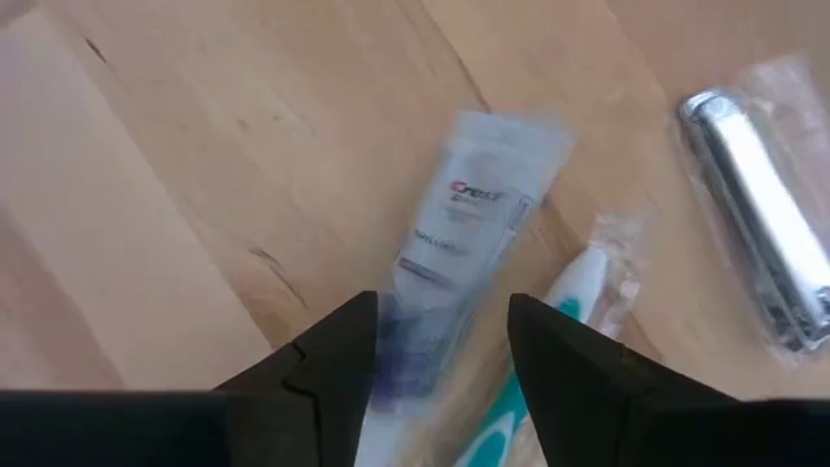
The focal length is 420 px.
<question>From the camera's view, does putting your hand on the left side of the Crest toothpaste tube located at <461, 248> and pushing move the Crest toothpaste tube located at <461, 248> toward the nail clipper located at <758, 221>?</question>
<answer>yes</answer>
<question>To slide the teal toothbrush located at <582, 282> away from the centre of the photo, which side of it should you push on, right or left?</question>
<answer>left</answer>
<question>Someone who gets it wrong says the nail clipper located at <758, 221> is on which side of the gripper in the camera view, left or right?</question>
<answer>left</answer>
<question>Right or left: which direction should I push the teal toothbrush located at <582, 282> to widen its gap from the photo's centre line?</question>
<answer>right</answer>
